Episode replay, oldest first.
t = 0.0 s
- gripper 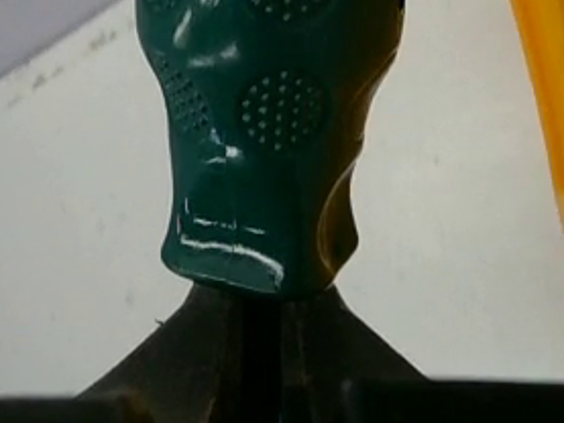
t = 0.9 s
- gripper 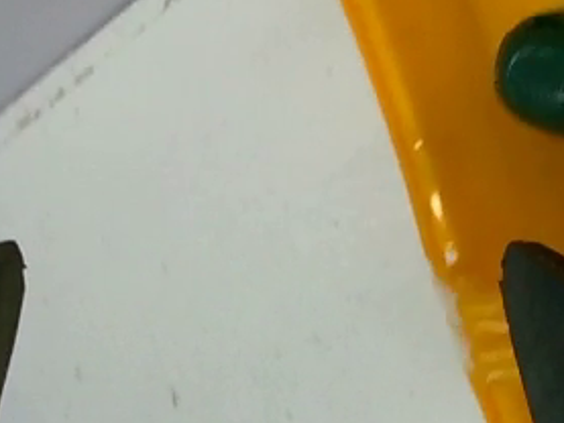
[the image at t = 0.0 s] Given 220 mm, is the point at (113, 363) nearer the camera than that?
No
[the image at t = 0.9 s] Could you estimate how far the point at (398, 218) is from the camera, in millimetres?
That's 281 mm.
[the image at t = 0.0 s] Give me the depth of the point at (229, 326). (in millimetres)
Estimated at 102 mm.
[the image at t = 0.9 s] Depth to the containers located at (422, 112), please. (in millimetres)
Its depth is about 220 mm.
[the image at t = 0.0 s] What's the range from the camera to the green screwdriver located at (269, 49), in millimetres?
Its depth is about 95 mm.
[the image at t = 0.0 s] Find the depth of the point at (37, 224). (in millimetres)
Around 525 mm.
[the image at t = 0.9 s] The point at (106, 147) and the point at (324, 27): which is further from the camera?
The point at (106, 147), it's more distant.
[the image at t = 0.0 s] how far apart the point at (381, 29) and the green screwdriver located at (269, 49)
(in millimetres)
Roughly 14 mm in a straight line.
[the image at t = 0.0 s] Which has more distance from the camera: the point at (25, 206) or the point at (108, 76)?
The point at (25, 206) sits farther back.
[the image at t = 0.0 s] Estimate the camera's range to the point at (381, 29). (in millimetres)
Somewhere near 97 mm.
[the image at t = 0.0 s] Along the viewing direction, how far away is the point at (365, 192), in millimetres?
It's about 325 mm away.
